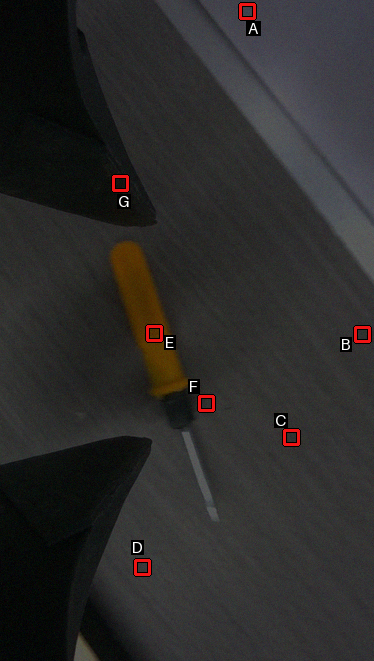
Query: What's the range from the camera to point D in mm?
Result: around 167 mm
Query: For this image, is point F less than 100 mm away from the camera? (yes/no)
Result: no
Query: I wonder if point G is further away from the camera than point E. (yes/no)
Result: no
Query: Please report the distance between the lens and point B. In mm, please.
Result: around 173 mm
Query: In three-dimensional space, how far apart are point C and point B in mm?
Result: around 61 mm
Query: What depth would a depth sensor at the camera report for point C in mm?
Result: around 170 mm
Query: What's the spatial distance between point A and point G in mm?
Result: around 141 mm
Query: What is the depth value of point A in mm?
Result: around 177 mm
